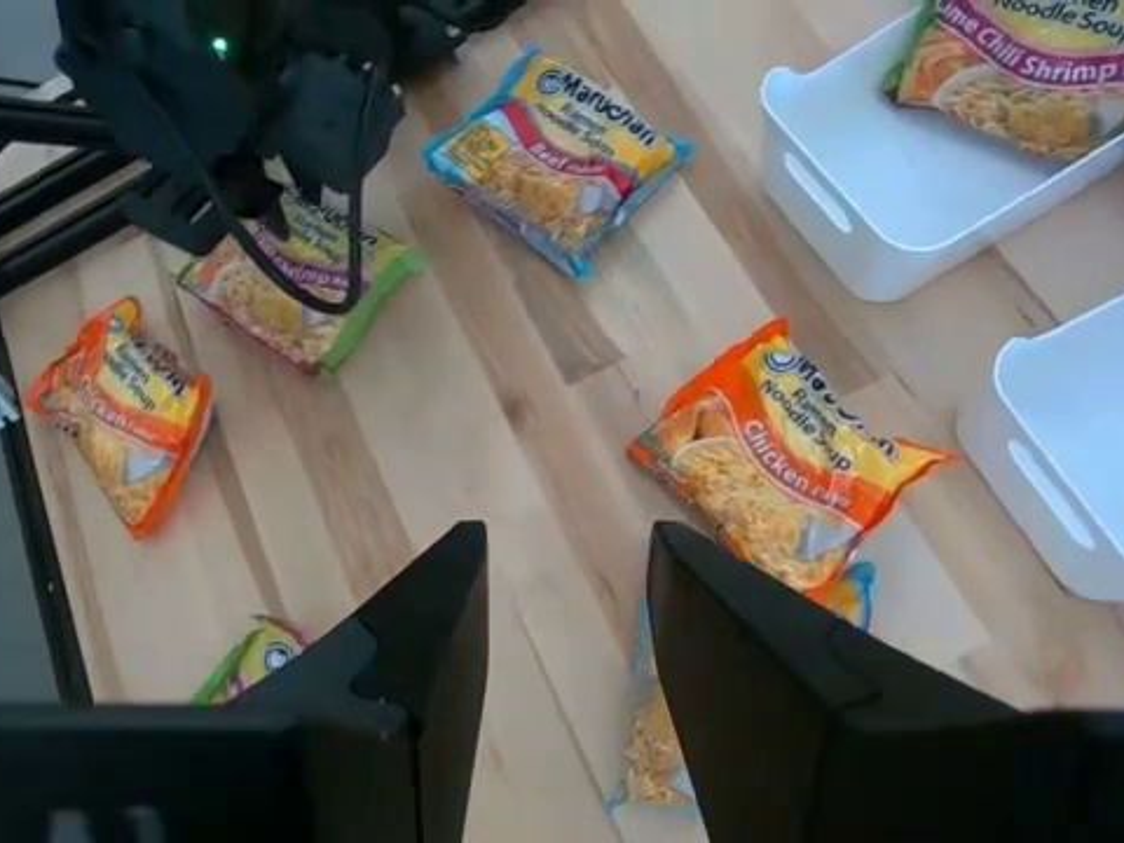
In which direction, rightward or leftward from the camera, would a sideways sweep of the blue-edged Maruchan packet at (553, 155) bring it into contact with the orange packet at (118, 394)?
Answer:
leftward
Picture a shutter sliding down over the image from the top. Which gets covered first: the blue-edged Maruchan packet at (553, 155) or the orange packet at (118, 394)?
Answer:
the blue-edged Maruchan packet
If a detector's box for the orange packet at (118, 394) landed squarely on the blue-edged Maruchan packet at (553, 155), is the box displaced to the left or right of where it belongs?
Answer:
right
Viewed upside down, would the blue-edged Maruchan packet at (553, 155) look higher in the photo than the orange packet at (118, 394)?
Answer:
no
